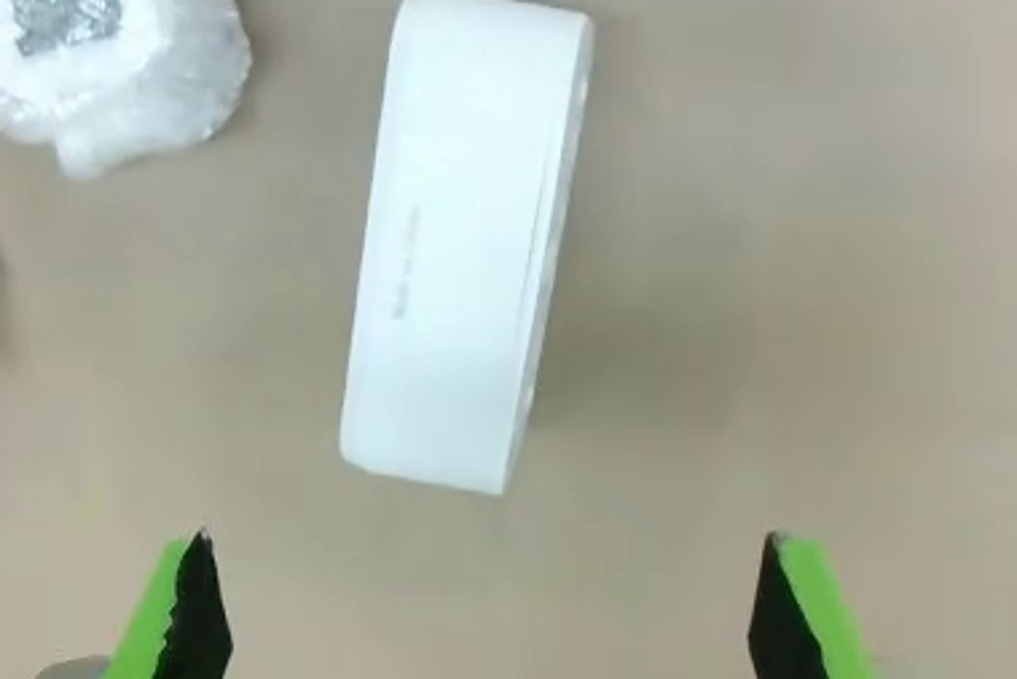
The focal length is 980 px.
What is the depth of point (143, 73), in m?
0.28
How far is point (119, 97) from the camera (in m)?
0.28
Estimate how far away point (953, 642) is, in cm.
30.8
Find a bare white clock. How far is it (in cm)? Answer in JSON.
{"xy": [465, 234], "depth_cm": 24.3}
